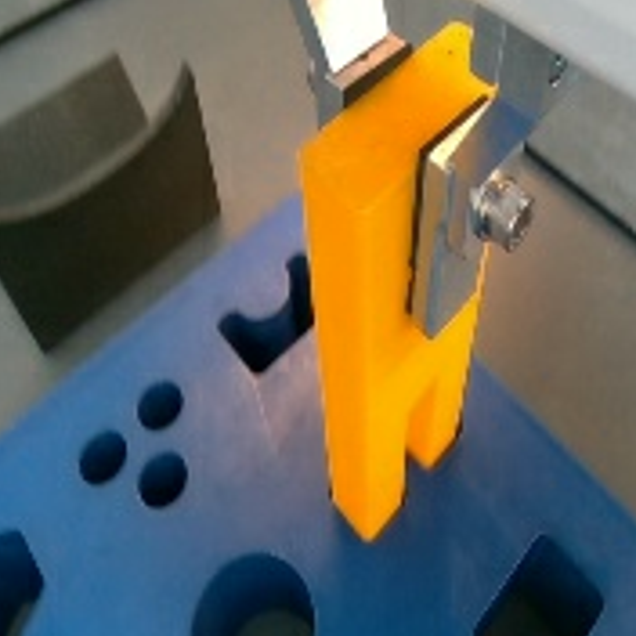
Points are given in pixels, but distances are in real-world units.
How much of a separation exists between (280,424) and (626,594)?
0.135m

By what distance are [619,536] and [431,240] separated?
135 millimetres

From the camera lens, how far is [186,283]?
26.6 centimetres

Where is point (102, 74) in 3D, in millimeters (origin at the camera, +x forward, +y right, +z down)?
(369, -132, -112)

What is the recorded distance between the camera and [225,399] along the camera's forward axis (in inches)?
9.20

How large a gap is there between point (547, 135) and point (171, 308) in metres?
0.243

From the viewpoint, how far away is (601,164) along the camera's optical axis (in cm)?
33.1

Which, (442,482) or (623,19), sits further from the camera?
(442,482)

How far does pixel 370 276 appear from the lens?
12.1 centimetres

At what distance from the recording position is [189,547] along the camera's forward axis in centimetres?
20.4

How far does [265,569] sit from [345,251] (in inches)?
4.88

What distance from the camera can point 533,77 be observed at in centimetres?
9.9

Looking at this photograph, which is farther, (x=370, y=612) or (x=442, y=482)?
(x=442, y=482)

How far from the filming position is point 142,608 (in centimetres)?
19.5

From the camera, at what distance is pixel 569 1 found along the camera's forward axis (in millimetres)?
69

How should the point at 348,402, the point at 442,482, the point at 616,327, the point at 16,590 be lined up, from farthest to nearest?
1. the point at 616,327
2. the point at 16,590
3. the point at 442,482
4. the point at 348,402

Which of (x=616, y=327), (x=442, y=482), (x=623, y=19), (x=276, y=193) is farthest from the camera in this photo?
(x=276, y=193)

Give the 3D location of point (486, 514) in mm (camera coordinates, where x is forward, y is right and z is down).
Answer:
(201, 62, 54)

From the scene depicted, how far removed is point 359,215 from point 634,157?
280 mm

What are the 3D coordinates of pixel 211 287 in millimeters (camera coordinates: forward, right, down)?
(264, -48, -10)

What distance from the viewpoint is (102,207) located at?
29.8 cm

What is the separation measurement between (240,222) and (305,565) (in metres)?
0.192

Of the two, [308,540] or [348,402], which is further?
[308,540]
